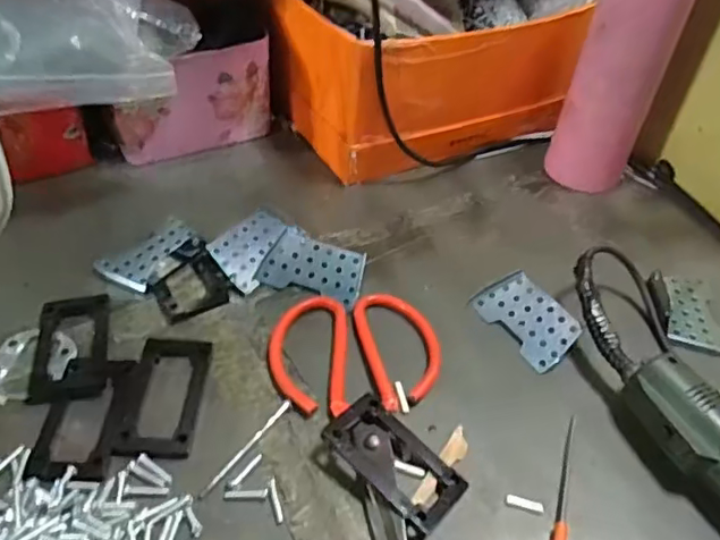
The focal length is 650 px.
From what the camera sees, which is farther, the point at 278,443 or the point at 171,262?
the point at 171,262

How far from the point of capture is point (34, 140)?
49.5cm

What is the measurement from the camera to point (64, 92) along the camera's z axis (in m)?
0.44

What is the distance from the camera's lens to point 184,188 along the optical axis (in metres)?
0.53

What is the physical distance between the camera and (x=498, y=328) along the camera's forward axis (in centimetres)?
44.4

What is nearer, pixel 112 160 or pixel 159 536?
pixel 159 536

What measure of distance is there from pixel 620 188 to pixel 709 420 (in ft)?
0.88

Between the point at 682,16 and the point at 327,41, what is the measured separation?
258 mm

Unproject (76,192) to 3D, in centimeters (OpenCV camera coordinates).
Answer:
(-22.4, -6.1, 51.5)

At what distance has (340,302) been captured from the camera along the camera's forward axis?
1.458 ft

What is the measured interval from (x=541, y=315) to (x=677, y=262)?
14.0 centimetres

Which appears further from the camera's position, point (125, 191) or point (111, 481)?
point (125, 191)

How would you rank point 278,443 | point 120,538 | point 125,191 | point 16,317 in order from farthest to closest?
1. point 125,191
2. point 16,317
3. point 278,443
4. point 120,538

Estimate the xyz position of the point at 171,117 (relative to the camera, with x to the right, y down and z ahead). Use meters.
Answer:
(-0.154, -0.125, 0.534)

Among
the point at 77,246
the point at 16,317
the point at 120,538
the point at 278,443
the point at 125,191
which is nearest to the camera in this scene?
the point at 120,538

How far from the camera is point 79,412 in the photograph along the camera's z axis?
37.1 centimetres

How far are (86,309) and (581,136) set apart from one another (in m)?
0.41

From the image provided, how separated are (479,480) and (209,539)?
0.15 meters

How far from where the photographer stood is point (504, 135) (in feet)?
1.99

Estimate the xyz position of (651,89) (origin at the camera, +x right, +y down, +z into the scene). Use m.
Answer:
(0.228, -0.141, 0.510)

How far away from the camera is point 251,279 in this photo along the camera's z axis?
0.45 meters

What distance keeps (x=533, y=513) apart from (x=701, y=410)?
0.365 ft

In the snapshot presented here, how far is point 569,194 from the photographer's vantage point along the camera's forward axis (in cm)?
56.5
